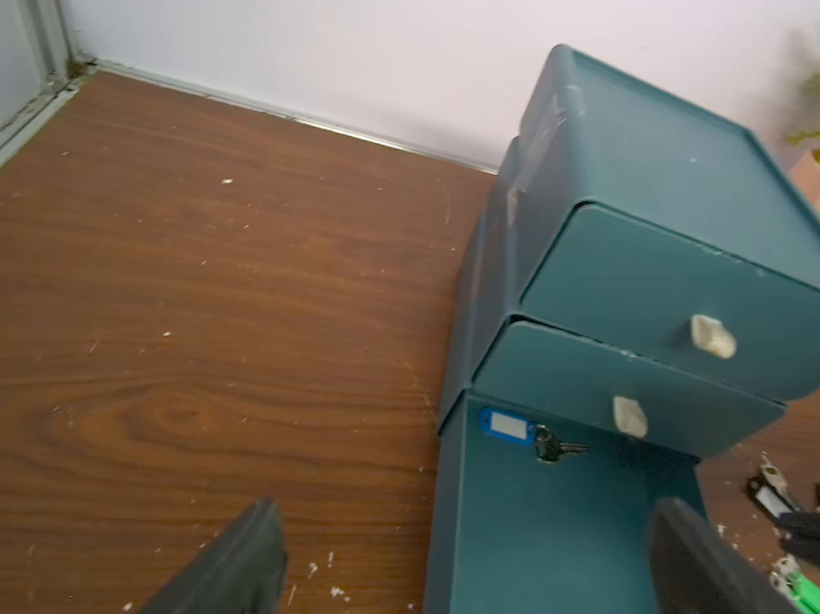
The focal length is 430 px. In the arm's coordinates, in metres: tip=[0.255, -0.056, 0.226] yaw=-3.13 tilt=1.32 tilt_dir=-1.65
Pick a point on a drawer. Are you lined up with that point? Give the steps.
Drawer: pixel (551, 371)
Spot straight below the gripper: below the picture
Gap right in the picture ≈ 0.088 m
Gap up in the picture ≈ 0.113 m
Picture right, in the arm's axes = (cos(yaw), sin(yaw)) = (cos(-3.13), sin(-3.13)) = (-1.000, -0.012)
Picture up, in the arm's axes = (-sin(yaw), cos(yaw)) = (0.012, -1.000)
Move = gap right × picture right + gap up × picture up = 0.088 × (-1.000, -0.012) + 0.113 × (0.012, -1.000) = (-0.087, -0.114) m
Goal = tip + move = (0.255, -0.056) + (-0.087, -0.114) = (0.168, -0.170) m
Length of the move = √((-0.087)² + (-0.114)²) = 0.143 m
Lined up (within 0.02 m)? 0.143 ≥ 0.02, so no
